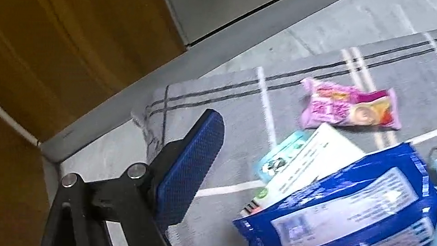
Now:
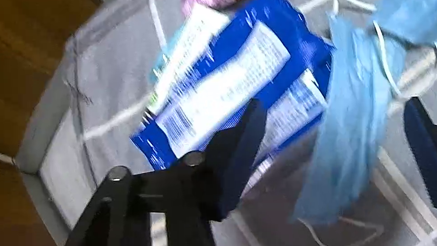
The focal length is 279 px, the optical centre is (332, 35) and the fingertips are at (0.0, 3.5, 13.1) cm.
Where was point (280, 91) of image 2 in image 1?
[403, 225]
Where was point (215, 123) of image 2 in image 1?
[338, 238]
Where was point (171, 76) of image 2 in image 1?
[286, 178]
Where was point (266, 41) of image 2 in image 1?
[396, 183]
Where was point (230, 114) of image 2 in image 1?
[354, 233]
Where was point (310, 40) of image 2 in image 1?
[431, 190]
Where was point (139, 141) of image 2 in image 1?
[240, 226]
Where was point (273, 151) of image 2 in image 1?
out of view
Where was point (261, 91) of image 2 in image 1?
[384, 220]
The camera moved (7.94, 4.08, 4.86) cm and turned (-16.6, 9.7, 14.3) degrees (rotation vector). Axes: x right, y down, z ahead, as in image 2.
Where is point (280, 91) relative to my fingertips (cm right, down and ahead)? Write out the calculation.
Same point in image 1: (403, 225)
Lens distortion: too large to triangulate
Depth by eye ≈ 16.5 cm
Right of the camera ≈ -3.2 cm
Down from the camera ≈ 3.4 cm
Offset = (right, down, depth) - fingertips = (-3.2, 3.4, 16.5) - (0.0, 3.5, 13.1) = (-3.2, -0.1, 3.4) cm
If I closed now, would that point be between the fingertips? no
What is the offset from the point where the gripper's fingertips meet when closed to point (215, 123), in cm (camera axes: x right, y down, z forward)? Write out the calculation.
Same point in image 1: (338, 238)
Lens distortion: too large to triangulate
Depth by eye ≈ 16.6 cm
Right of the camera ≈ -7.8 cm
Down from the camera ≈ 5.8 cm
Offset = (right, down, depth) - fingertips = (-7.8, 5.8, 16.6) - (0.0, 3.5, 13.1) = (-7.8, 2.3, 3.5) cm
If I closed now, would that point be between the fingertips? no
